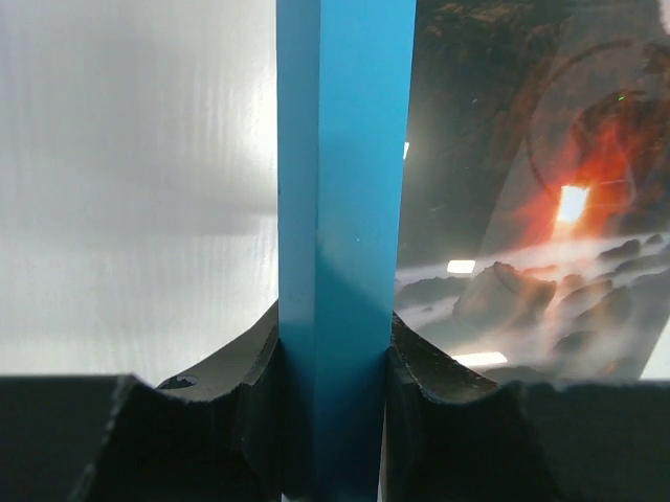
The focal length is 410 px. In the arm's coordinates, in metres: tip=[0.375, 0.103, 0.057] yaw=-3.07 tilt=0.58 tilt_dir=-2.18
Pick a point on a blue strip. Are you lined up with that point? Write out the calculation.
Blue strip: at (342, 49)
Where the gripper would land: (298, 256)
Gap right in the image ≈ -0.016 m, ignoring height (the point only appears right of the landing spot because of the viewpoint)
Gap up in the image ≈ 0.082 m
Image right, in the arm's axes = (cos(yaw), sin(yaw)) = (cos(-3.07), sin(-3.07)) = (-0.997, -0.072)
Image up, in the arm's axes = (-sin(yaw), cos(yaw)) = (0.072, -0.997)
Move = gap right × image right + gap up × image up = -0.016 × (-0.997, -0.072) + 0.082 × (0.072, -0.997) = (0.022, -0.081) m
Goal = tip + move = (0.375, 0.103) + (0.022, -0.081) = (0.397, 0.022) m
Distance to move = √(0.022² + (-0.081)²) = 0.084 m
Lined up (within 0.02 m)? 0.084 ≥ 0.02, so no
